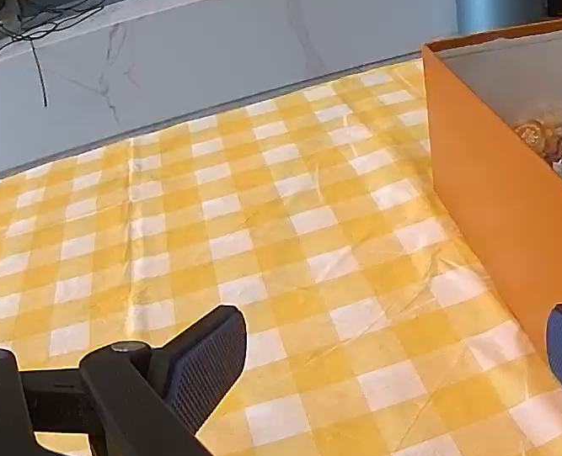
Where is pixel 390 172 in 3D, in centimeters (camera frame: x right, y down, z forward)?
(8.8, -4.5, 50.3)

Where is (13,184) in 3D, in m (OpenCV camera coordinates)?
(-0.288, -0.040, 0.630)

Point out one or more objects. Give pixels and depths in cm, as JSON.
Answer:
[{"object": "checked bench", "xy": [98, 245], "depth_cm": 50.4}]

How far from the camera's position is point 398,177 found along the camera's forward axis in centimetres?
49.0

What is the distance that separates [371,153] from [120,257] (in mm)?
228

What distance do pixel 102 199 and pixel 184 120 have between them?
1185 millimetres

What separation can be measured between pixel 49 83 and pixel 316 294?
1388 millimetres

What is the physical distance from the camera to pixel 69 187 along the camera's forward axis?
1.955 ft

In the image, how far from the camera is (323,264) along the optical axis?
0.428m

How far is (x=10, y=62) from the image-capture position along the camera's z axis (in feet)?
4.945

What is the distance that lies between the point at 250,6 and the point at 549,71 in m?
1.287

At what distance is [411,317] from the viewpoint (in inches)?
14.47

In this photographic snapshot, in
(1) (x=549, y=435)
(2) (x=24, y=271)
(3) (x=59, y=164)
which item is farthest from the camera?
(3) (x=59, y=164)

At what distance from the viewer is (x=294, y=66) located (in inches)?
67.14

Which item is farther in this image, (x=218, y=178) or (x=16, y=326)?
(x=218, y=178)

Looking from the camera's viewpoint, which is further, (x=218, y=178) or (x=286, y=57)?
(x=286, y=57)

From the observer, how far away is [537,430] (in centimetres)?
28.2

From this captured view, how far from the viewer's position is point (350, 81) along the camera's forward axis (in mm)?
667
